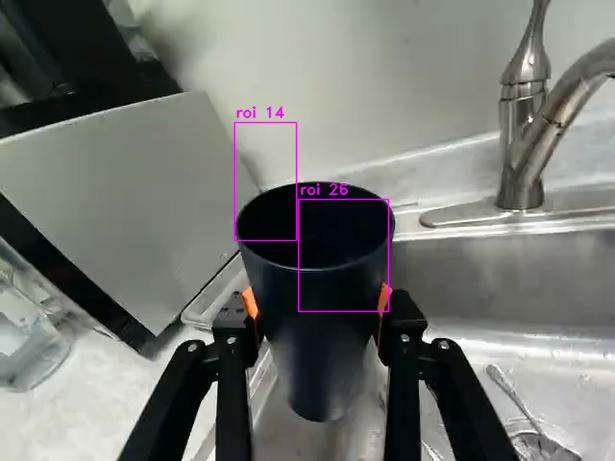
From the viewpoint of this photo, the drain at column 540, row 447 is 276 mm away.
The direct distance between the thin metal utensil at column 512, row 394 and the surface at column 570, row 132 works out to 387 mm.
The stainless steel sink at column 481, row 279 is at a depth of 343 mm.
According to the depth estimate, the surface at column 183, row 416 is 99 mm from the camera.
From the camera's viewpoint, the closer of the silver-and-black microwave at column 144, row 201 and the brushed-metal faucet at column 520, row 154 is the brushed-metal faucet.
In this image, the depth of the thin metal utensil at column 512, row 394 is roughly 323 mm.
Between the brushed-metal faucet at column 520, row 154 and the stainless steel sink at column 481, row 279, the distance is 179 mm.
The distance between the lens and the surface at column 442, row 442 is 313 mm.
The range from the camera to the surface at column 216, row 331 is 118 mm.
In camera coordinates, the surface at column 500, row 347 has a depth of 362 mm.
